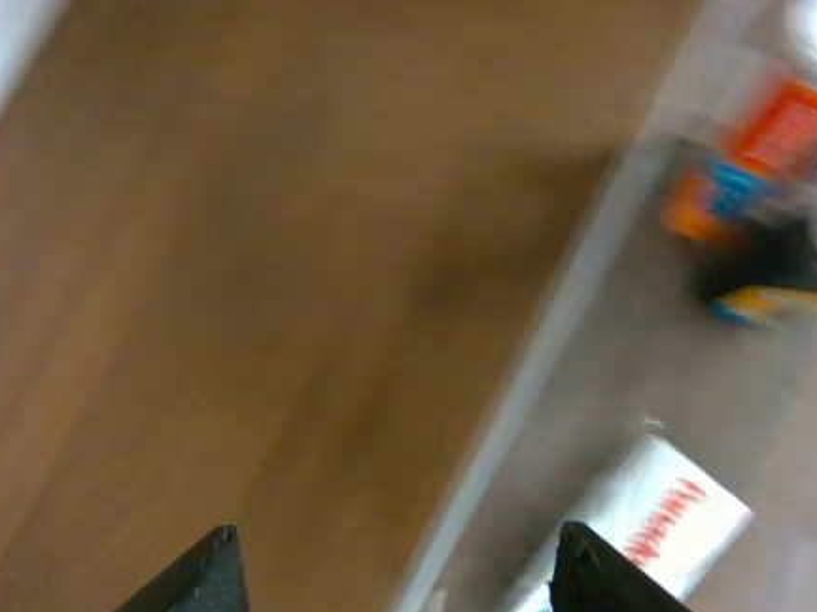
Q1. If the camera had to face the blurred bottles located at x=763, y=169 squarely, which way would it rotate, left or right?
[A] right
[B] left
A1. A

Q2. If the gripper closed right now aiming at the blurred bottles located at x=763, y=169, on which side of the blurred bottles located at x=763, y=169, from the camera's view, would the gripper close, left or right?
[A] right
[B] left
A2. B

